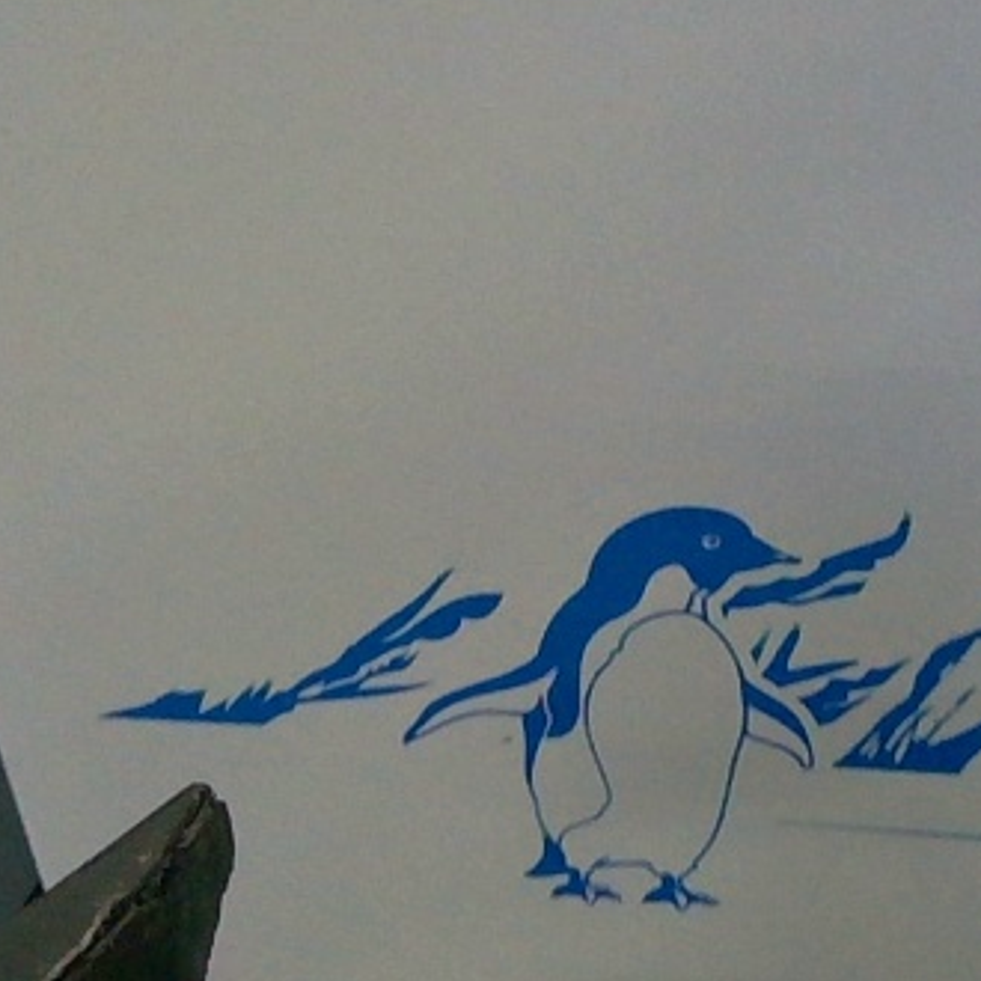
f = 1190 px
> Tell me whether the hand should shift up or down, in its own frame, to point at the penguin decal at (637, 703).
Down
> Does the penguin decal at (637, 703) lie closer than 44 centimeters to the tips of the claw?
Yes
